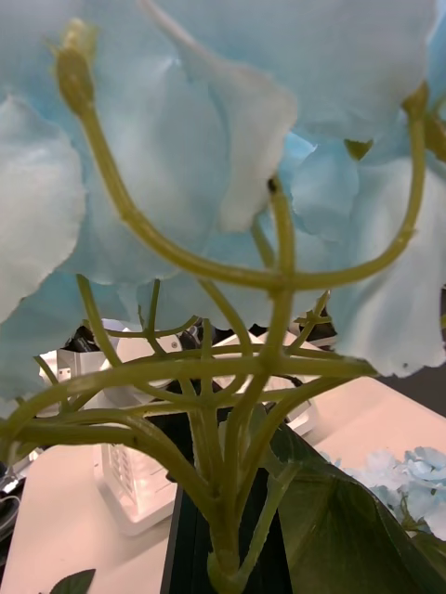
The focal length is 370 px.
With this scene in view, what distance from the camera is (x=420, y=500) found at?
1.215 ft

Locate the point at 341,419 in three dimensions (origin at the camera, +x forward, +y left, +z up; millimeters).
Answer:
(649, -220, -216)

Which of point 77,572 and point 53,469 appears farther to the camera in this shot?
point 53,469

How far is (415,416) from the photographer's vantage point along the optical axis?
593 mm

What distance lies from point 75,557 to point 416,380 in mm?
657

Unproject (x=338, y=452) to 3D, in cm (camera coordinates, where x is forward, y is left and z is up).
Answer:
(58.3, -19.3, -24.8)

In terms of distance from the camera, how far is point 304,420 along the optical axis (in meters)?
0.619

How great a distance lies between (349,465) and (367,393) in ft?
0.551

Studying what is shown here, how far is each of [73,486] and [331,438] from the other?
0.524 metres

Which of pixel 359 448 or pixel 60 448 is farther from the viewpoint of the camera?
pixel 60 448

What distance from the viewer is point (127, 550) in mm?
556

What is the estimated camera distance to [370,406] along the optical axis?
25.57 inches

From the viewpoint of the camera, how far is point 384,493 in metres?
0.375

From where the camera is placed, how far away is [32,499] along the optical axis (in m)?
0.748

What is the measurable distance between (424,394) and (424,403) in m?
0.021

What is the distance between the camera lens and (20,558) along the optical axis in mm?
617

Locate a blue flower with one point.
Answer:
(231,231)
